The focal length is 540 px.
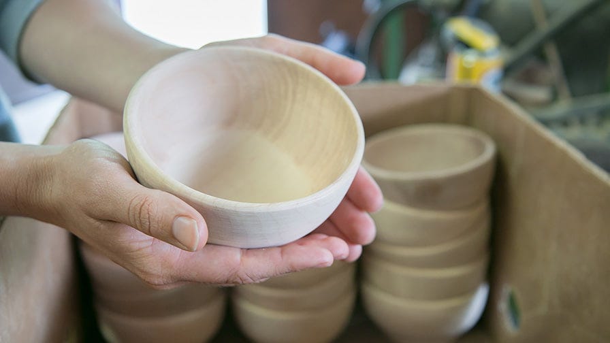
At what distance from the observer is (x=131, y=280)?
52cm

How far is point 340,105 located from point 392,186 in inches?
6.4

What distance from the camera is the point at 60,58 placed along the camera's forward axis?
0.50 metres

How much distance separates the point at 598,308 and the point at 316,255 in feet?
0.83

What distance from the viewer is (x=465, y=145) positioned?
0.64 metres

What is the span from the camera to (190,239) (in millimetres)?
286

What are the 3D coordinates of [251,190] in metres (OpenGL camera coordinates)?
(-0.05, -0.02, -0.46)

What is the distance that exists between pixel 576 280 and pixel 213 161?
0.34 meters

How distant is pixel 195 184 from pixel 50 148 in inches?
4.8

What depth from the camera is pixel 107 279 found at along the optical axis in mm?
523

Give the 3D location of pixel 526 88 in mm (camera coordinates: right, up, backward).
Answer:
(402, 150, -974)

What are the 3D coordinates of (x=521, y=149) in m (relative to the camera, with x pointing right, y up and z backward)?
(0.23, 0.02, -0.57)

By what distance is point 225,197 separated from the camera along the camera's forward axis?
45 centimetres

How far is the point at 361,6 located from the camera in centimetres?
178

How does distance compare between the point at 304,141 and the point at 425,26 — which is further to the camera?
the point at 425,26

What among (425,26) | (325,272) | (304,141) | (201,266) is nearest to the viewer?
(201,266)

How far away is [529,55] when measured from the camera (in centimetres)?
98

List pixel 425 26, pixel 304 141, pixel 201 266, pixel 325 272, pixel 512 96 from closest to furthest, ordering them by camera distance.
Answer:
pixel 201 266, pixel 304 141, pixel 325 272, pixel 512 96, pixel 425 26

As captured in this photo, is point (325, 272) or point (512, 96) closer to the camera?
point (325, 272)

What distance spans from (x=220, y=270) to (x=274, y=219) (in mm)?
61

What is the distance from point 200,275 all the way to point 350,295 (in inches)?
11.7

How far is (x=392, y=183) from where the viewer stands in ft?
1.79

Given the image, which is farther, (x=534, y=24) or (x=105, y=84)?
(x=534, y=24)
